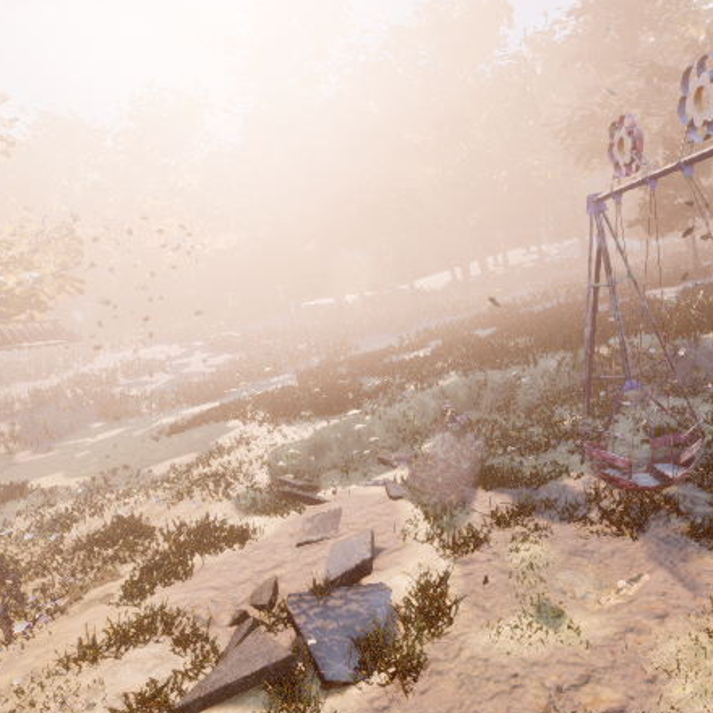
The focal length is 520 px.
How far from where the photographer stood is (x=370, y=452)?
1763 centimetres

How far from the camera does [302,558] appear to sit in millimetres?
11623

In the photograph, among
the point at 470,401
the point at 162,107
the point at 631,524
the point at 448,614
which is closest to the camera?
the point at 448,614

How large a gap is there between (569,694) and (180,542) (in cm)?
1065

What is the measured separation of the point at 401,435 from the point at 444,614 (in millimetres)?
10461

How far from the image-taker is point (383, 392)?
22102 millimetres

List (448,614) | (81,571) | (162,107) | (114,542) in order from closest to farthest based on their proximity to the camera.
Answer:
1. (448,614)
2. (81,571)
3. (114,542)
4. (162,107)

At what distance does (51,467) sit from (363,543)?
21.2m

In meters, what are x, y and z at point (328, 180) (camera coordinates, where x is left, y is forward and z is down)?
(3.20, 62.40, -20.96)

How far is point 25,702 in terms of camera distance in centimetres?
867

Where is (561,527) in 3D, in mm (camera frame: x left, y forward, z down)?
(-4076, 9978, 3387)

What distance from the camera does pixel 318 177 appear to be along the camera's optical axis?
194 ft

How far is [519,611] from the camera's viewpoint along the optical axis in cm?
802

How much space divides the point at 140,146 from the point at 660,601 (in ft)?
209

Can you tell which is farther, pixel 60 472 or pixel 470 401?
pixel 60 472

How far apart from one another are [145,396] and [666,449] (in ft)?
115

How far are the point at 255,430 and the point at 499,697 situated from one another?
678 inches

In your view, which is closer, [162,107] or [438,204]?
[162,107]

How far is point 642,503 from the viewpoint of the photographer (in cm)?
987

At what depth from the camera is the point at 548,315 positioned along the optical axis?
32.6 metres

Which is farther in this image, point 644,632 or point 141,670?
point 141,670

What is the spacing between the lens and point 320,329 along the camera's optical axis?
53.6 m

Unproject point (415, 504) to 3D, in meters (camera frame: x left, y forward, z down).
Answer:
(-1.47, 12.48, 3.60)
